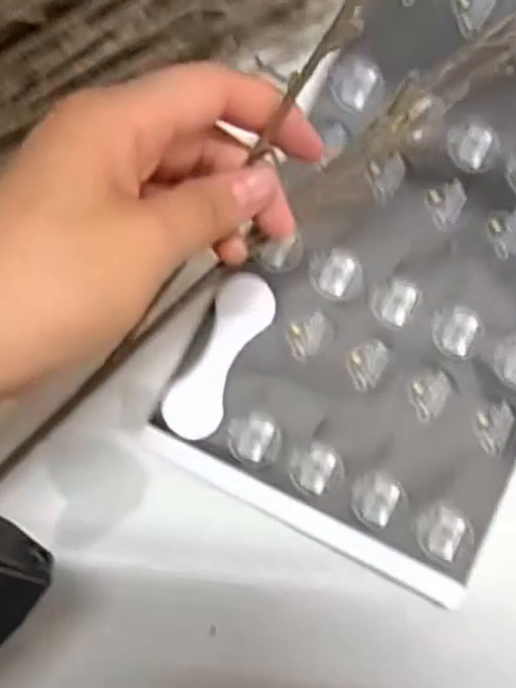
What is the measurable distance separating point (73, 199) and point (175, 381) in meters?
0.139

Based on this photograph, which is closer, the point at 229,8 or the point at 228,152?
the point at 228,152

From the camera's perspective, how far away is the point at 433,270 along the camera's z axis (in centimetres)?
33.3

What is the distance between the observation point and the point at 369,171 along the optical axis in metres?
0.338

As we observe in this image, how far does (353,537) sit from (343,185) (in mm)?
153

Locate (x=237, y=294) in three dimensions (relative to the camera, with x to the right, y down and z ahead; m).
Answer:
(-0.009, -0.021, 0.328)

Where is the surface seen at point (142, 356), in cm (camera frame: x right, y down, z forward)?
(-5.0, 0.5, 32.2)

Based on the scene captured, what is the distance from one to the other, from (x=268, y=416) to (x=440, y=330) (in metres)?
0.083

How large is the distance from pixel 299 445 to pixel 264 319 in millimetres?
57

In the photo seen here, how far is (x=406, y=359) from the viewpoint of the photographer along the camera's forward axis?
329 millimetres

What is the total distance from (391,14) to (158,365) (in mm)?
183

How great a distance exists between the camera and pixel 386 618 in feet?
1.017

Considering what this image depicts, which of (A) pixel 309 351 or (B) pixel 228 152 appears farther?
(A) pixel 309 351

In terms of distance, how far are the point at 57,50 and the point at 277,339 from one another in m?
0.153

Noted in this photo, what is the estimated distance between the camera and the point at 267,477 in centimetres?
31.9

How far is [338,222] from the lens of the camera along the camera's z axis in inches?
13.22

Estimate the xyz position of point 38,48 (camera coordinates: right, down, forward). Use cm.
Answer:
(-9.2, -12.3, 31.0)

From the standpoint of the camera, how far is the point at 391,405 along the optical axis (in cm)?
33.1

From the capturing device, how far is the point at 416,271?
1.093ft

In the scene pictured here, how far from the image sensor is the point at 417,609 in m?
0.310
